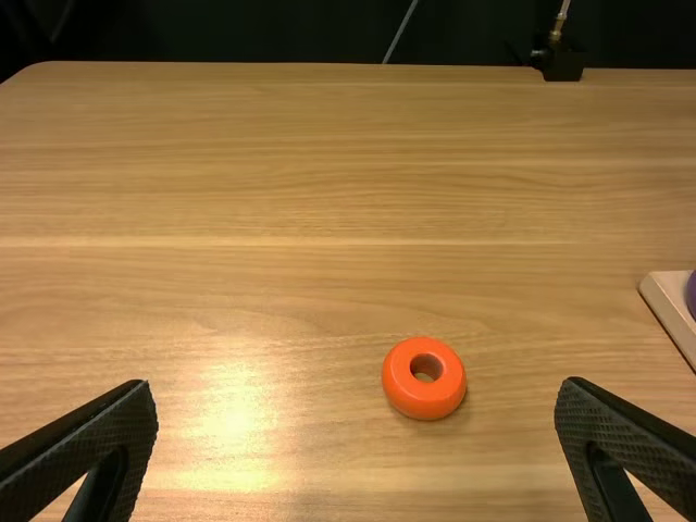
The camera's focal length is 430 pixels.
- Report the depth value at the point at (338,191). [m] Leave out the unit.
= 0.355
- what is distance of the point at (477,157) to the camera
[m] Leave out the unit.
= 0.399
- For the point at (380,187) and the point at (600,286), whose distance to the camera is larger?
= point at (380,187)
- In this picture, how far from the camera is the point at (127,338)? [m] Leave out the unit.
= 0.247
